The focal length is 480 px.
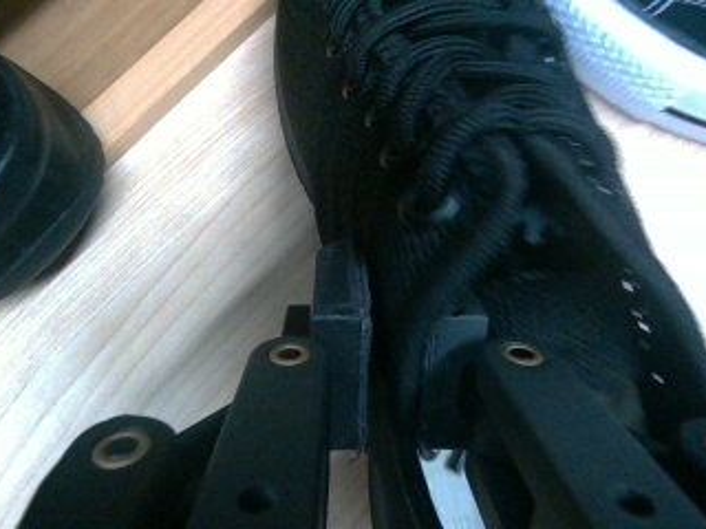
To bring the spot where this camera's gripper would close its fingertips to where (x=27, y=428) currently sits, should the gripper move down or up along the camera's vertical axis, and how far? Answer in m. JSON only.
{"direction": "down", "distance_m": 0.053}

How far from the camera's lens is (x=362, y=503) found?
0.528 feet

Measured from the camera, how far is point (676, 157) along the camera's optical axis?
7.28 inches

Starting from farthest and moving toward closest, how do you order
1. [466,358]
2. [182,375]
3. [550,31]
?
[182,375] > [550,31] > [466,358]

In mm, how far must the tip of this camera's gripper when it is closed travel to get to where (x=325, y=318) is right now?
37

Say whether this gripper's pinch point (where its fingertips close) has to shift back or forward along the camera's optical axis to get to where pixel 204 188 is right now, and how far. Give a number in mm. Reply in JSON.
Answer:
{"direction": "forward", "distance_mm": 75}

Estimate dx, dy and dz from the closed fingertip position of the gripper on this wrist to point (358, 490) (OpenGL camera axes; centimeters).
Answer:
(-0.3, -6.9, -4.8)

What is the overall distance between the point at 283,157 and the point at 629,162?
0.133 m

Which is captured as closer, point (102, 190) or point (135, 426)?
point (135, 426)

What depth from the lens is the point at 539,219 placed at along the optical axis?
0.092 meters

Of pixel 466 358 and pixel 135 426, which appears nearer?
pixel 135 426

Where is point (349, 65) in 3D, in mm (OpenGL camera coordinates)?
(-1, 47, -113)

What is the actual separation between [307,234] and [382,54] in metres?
0.088

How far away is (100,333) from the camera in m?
0.177

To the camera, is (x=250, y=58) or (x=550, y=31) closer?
(x=550, y=31)

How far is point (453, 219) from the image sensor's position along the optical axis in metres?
0.089

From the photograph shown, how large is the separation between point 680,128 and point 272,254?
160mm

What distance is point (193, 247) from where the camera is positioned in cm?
18.3

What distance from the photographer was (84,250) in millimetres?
183

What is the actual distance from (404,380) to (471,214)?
3.2 centimetres

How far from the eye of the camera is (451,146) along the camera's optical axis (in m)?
0.091

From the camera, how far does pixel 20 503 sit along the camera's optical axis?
0.543 feet

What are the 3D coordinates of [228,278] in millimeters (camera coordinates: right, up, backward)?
(-48, -5, -181)

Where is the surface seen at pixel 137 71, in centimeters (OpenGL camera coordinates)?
(-9.1, 8.2, -19.9)

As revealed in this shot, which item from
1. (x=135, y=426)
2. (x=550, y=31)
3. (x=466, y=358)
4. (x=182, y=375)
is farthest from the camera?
(x=182, y=375)

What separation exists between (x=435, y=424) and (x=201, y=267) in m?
0.125

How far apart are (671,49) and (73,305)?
0.230 meters
